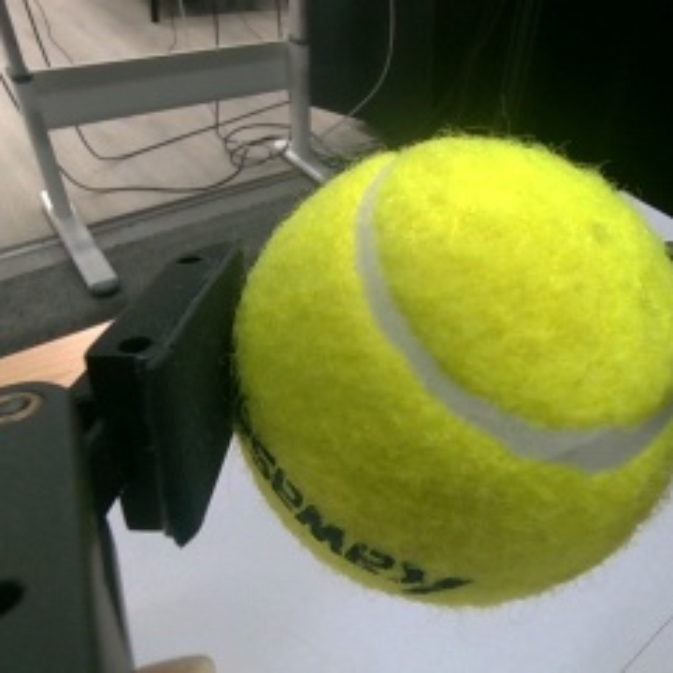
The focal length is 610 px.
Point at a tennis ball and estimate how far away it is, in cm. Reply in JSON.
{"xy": [464, 340], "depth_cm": 7.1}
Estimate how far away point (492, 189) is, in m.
0.078
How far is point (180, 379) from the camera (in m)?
0.081
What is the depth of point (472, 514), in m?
0.073
